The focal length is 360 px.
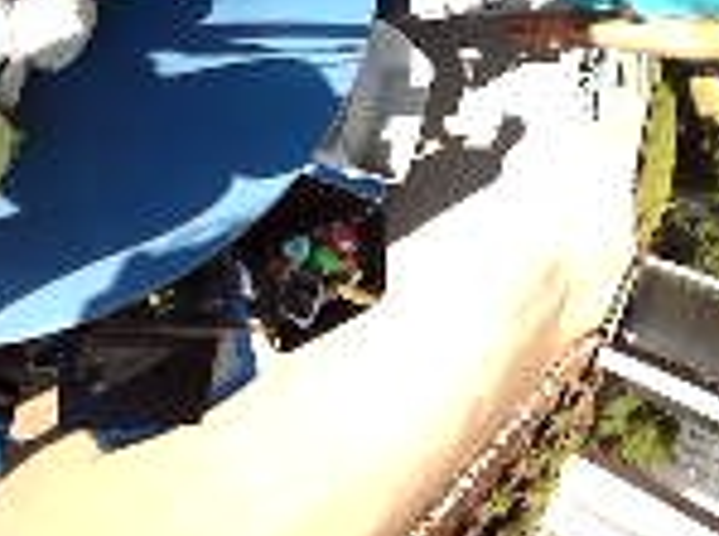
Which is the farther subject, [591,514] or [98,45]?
[591,514]

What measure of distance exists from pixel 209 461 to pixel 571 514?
22.263ft

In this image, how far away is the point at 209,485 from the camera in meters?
1.508

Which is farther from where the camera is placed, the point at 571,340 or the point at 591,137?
the point at 571,340

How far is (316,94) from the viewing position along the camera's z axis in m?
0.502

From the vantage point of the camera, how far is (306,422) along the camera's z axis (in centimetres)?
190.4

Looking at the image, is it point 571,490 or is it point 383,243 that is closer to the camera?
point 383,243

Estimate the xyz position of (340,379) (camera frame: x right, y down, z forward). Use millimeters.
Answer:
(-99, 633, 2015)

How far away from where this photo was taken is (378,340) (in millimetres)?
2184

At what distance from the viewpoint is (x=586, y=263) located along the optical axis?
16.247ft

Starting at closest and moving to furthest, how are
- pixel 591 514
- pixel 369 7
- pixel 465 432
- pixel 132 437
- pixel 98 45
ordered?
pixel 98 45, pixel 369 7, pixel 132 437, pixel 465 432, pixel 591 514

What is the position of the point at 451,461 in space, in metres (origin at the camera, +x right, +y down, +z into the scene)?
(1.078, 2.070, 3.664)

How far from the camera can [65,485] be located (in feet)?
3.172

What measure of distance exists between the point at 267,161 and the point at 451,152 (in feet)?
6.084

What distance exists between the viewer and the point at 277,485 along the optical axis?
6.109 feet

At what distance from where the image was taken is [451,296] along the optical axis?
2.674 m

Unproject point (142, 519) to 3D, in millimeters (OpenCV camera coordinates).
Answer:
(-985, 1179, 1252)

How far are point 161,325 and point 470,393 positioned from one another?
134.37 inches

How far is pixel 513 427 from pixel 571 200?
308.3 centimetres

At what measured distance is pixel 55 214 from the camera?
0.969 ft

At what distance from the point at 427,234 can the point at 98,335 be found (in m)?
1.952

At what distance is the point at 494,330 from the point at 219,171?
3429 millimetres

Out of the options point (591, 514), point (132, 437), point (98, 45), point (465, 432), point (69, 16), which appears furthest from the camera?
point (591, 514)
